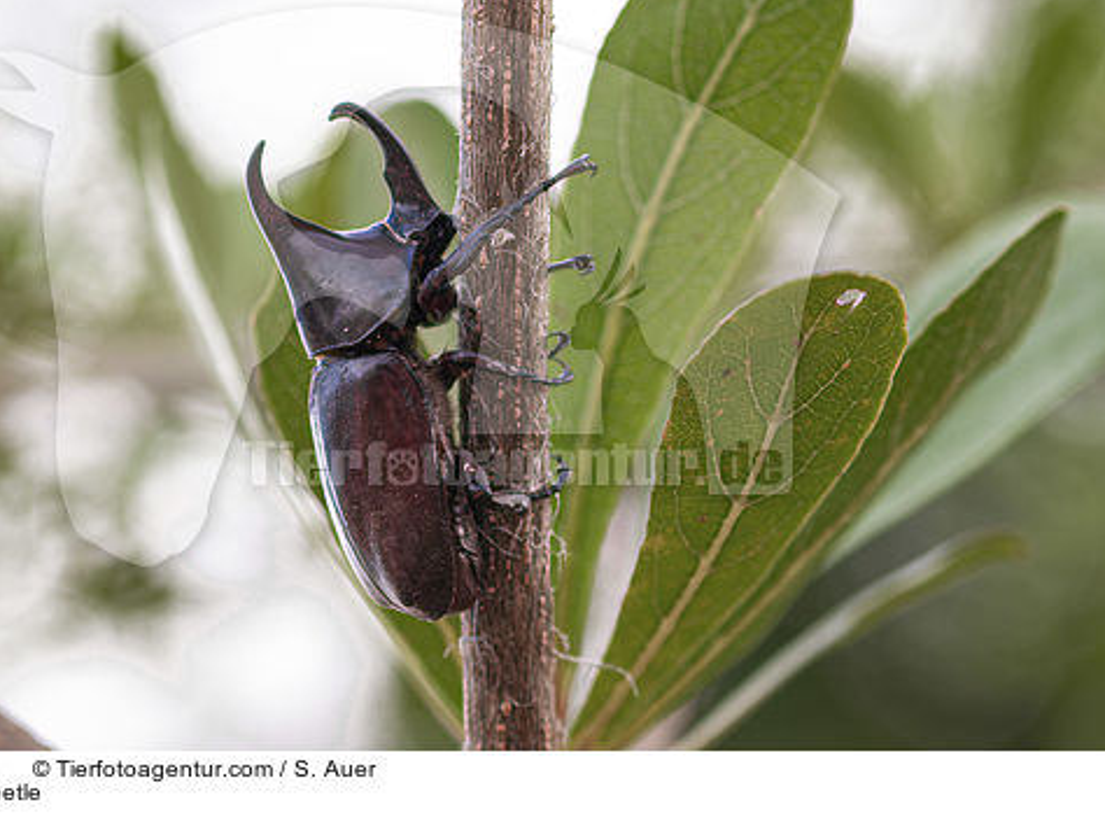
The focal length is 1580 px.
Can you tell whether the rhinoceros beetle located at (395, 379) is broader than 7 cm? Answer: No
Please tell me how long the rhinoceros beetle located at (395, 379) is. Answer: 5.5 cm
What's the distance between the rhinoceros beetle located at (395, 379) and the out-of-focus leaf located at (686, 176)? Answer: 3.9 cm
